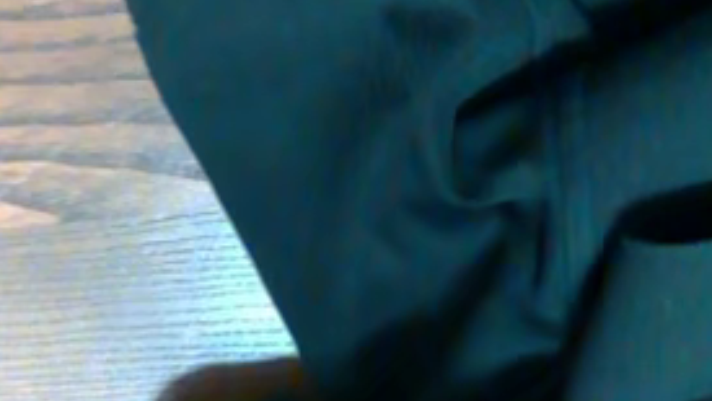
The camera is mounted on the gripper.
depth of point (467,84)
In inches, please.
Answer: Estimated at 9 in.
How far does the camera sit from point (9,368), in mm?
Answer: It's about 281 mm away.
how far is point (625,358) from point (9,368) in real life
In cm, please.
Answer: Around 20 cm.
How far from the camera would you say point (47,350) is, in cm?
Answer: I'd estimate 28 cm.
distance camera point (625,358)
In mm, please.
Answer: It's roughly 217 mm from the lens.
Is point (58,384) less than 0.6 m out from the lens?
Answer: Yes.
